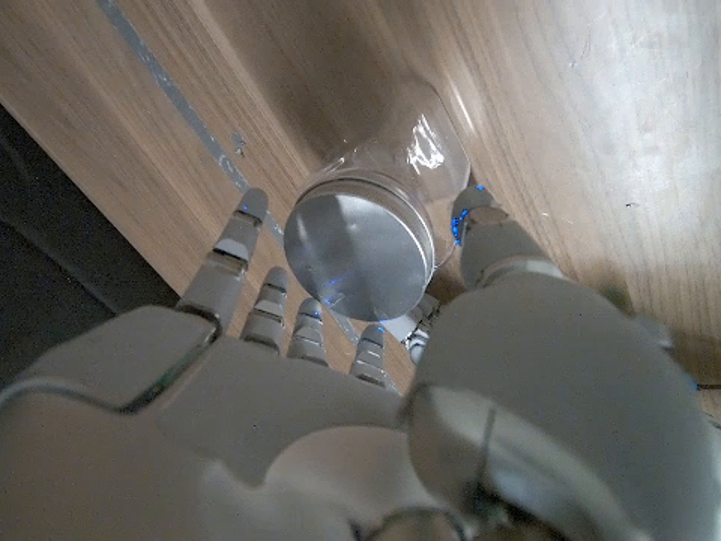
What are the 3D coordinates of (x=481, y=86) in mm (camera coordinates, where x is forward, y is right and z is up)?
(207, 69, 99)

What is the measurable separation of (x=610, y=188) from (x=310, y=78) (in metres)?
0.198

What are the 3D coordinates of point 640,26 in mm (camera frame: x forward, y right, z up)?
(177, 131, 106)

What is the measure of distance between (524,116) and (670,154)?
0.078 metres

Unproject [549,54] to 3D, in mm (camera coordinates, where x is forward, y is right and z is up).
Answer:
(193, 99, 106)

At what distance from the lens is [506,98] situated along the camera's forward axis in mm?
208

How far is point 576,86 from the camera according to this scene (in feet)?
0.652

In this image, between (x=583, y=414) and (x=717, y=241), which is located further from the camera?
(x=717, y=241)

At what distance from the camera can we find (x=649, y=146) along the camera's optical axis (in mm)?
208

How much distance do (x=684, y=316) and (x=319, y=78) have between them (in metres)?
0.294

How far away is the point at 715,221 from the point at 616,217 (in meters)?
0.046

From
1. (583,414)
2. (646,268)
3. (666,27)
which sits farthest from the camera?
(646,268)

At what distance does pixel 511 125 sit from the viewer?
0.709 ft

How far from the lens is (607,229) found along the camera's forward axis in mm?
239

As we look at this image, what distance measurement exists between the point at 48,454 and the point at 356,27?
0.225m

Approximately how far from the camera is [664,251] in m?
0.239

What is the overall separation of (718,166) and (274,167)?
265mm

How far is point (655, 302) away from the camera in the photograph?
0.261 meters

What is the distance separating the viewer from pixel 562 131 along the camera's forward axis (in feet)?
0.696

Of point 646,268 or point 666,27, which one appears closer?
point 666,27

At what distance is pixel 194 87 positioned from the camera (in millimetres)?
236

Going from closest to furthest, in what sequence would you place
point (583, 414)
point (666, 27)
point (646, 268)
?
point (583, 414) < point (666, 27) < point (646, 268)
